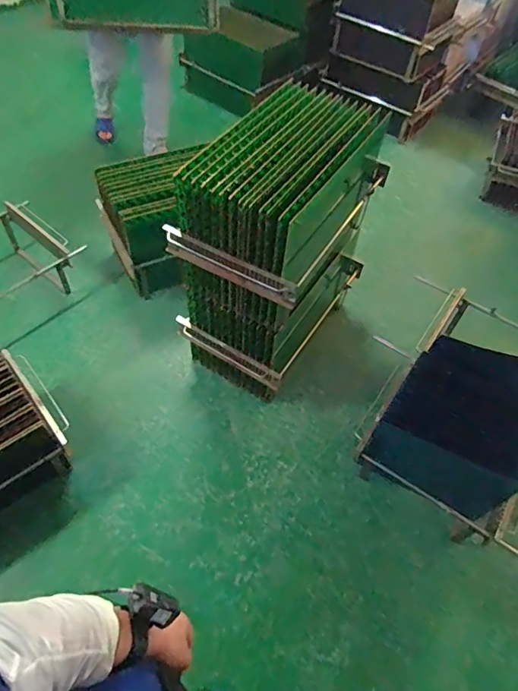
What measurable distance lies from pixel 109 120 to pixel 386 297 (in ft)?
5.791

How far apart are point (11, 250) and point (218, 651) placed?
1.744 metres

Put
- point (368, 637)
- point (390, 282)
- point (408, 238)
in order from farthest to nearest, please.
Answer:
point (408, 238) > point (390, 282) > point (368, 637)

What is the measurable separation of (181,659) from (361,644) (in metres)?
0.851

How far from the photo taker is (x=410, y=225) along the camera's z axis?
8.290 ft

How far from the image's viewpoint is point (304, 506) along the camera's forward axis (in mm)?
1508

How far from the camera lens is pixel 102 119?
8.395ft

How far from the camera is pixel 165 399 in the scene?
1.692 m

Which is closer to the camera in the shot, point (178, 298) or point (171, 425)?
point (171, 425)

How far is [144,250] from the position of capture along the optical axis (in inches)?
69.27

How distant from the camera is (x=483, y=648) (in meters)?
1.339

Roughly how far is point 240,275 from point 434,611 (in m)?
1.143

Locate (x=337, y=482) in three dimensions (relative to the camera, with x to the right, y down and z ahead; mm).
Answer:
(264, 461, 1575)

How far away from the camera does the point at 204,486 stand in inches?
60.30

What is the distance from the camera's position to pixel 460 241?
8.111ft

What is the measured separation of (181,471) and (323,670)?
68.9 cm

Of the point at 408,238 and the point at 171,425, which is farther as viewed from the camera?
the point at 408,238

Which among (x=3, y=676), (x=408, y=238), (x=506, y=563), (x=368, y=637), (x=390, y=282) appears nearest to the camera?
(x=3, y=676)

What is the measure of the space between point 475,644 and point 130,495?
1.107m

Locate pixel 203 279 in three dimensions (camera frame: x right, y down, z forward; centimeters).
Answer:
(-16.6, -19.8, 139.4)

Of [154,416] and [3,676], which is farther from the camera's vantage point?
[154,416]

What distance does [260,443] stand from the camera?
5.298 ft

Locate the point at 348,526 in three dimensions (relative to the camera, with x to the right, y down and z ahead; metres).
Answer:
(0.288, 0.585, 1.513)
